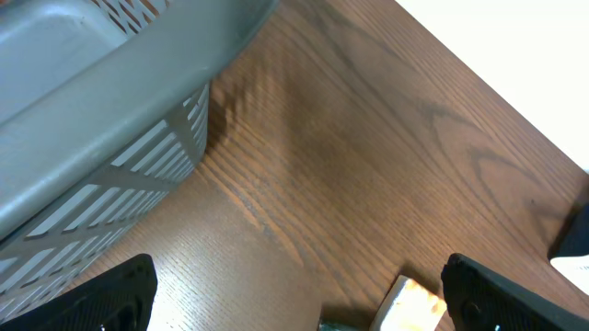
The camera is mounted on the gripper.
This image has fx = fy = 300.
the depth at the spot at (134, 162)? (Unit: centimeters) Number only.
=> 13.7
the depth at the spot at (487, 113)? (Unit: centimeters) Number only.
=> 40.5
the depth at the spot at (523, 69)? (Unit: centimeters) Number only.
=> 36.4
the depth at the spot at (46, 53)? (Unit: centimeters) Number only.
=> 29.1
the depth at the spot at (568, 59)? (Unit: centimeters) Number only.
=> 32.2
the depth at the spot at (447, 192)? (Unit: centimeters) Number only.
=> 37.5
